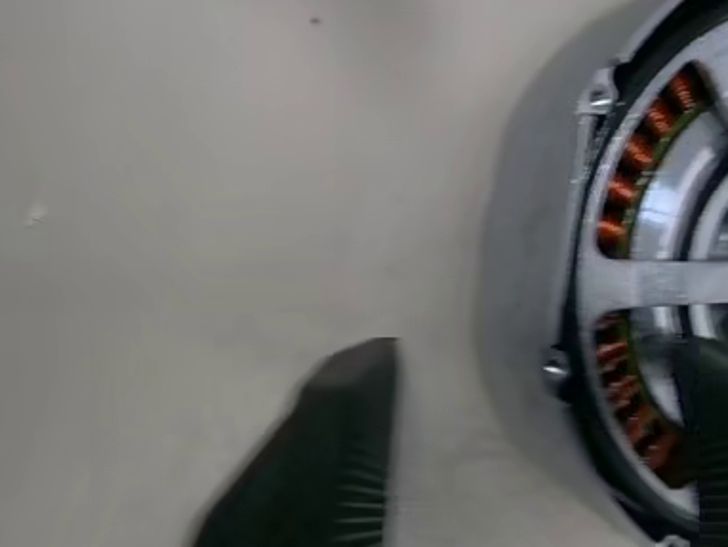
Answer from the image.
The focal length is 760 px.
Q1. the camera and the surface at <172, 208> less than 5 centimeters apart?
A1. No.

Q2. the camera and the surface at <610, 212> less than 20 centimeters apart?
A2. Yes.

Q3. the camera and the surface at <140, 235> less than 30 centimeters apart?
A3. Yes.

